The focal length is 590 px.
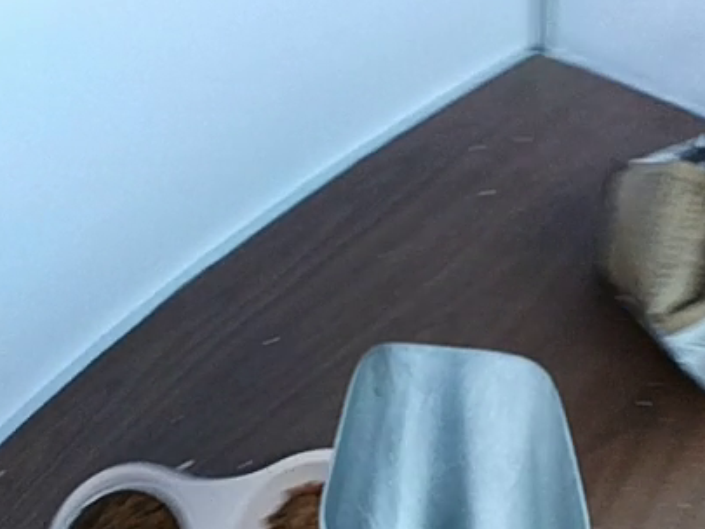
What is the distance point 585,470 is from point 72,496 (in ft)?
1.31

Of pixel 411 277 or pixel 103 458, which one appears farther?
pixel 411 277

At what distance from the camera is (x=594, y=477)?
38.8 cm

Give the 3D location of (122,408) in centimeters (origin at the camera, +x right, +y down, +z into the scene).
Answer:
(-21.8, 12.8, 51.1)

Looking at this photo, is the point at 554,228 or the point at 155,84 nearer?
the point at 155,84

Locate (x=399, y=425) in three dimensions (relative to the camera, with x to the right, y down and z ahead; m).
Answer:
(0.010, 0.037, 0.131)

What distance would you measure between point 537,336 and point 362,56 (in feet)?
1.31

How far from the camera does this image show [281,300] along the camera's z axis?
56.9 cm

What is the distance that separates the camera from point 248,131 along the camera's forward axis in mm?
623

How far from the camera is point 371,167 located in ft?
2.27

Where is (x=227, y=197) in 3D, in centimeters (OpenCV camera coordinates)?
(-14.0, -7.5, 64.3)

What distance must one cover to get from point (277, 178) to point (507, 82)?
1.193 ft

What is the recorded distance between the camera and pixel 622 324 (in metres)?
0.48

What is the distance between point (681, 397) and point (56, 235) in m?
0.58

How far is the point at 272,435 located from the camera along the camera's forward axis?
1.526 ft

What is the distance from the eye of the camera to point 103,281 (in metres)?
0.57

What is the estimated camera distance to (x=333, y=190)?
67.4cm

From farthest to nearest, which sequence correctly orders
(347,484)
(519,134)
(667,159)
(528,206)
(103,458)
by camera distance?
(519,134) > (528,206) > (103,458) > (667,159) > (347,484)

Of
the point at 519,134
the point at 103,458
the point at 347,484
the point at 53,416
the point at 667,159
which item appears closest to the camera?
the point at 347,484

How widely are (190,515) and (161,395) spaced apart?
0.16 metres

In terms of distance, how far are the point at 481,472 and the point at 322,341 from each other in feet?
1.35

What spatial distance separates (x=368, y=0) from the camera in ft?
2.12

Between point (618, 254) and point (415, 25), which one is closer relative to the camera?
point (618, 254)
